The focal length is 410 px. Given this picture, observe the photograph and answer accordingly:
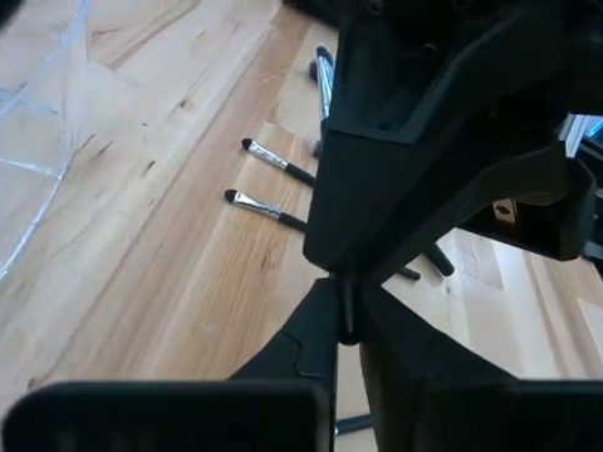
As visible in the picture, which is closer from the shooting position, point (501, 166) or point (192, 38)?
point (501, 166)

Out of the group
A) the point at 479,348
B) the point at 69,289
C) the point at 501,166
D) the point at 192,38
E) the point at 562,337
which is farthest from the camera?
the point at 192,38

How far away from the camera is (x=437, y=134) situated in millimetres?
107

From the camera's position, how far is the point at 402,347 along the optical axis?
0.07 m

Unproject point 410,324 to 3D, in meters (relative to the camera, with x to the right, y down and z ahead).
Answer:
(0.021, 0.019, 0.078)

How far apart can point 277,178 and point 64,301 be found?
15.9 centimetres

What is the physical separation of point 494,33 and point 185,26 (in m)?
0.36

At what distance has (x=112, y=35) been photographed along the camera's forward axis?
1.076 ft

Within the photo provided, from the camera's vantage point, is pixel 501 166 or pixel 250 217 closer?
pixel 501 166

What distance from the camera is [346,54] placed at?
0.361ft

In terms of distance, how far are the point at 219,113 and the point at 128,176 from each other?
0.10 metres

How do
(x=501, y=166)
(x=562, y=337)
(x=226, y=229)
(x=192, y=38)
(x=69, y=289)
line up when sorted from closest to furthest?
(x=501, y=166) → (x=69, y=289) → (x=226, y=229) → (x=562, y=337) → (x=192, y=38)

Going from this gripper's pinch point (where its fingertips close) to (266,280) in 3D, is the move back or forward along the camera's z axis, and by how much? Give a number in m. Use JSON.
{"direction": "forward", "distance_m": 0.123}

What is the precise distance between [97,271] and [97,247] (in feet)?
0.05

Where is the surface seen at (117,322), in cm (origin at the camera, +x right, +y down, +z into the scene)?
(-8.3, 4.3, 18.4)

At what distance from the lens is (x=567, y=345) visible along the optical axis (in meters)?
0.31

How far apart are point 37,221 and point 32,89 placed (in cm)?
10.6

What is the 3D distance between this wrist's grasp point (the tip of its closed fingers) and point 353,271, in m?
0.008

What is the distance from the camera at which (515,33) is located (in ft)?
0.32

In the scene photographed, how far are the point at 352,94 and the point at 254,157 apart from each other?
0.633 feet

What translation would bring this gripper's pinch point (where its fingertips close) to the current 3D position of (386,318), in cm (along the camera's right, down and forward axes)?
(0.4, -0.2, -2.8)

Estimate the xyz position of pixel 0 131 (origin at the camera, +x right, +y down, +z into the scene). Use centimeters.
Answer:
(-16.4, -5.2, 22.5)

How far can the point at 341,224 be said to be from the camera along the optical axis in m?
0.11

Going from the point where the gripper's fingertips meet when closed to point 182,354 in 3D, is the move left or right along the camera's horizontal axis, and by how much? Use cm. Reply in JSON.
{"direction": "left", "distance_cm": 6.7}

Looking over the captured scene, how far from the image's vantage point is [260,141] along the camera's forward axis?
31.7cm

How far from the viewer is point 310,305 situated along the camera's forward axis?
0.288ft

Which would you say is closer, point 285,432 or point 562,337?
point 285,432
